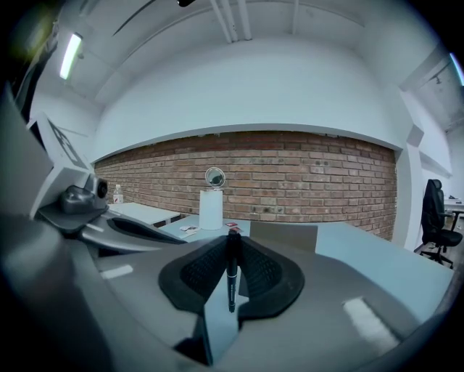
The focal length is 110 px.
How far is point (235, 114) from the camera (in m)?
0.671
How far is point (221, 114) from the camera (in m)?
0.691
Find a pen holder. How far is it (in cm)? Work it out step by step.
Location: (211, 211)
Edges: (199, 209), (222, 209)
Size in the image = 222 − 199 = 23 px
True size ≈ 12.3 cm
Depth = focal length × true size ÷ size in the image = 110 × 12.3 ÷ 23 = 58.8 cm
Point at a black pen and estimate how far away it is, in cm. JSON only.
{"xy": [230, 280], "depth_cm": 10.9}
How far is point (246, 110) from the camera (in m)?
0.657
